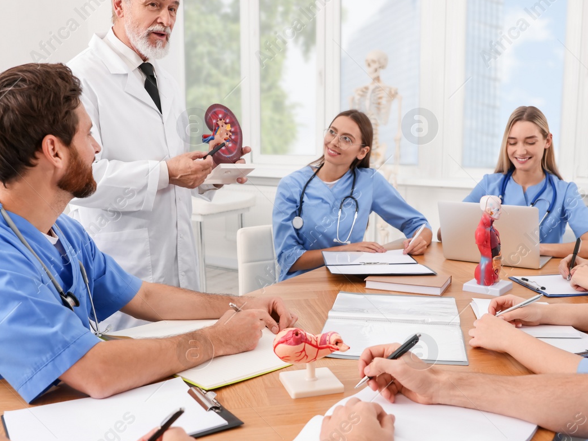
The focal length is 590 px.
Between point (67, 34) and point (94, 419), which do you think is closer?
point (94, 419)

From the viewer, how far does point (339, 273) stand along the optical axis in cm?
218

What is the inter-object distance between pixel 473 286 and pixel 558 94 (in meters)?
2.80

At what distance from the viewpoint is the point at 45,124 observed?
1.44m

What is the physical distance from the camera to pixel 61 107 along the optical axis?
149cm

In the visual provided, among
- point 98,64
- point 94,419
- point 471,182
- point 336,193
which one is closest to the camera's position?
point 94,419

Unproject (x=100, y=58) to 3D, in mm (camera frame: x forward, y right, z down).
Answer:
(2494, -804, -671)

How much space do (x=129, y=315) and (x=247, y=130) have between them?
3669 millimetres

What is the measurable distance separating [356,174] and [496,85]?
202 centimetres

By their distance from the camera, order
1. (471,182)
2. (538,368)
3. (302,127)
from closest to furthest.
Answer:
(538,368) < (471,182) < (302,127)

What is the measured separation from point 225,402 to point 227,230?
447 centimetres

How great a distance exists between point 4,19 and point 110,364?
394 cm

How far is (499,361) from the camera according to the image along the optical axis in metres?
1.38

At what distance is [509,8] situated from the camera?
431 cm

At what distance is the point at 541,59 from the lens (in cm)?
424

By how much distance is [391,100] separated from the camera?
4488mm

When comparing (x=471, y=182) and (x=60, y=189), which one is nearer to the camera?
(x=60, y=189)

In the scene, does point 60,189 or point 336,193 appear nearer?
point 60,189

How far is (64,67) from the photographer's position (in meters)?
1.60

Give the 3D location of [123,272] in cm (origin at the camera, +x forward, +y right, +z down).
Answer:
(183, -52, 16)

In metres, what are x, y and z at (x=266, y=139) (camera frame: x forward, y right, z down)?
(5.55, -0.26, -0.75)

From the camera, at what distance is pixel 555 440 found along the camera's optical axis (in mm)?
1140

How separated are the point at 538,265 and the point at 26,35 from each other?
157 inches
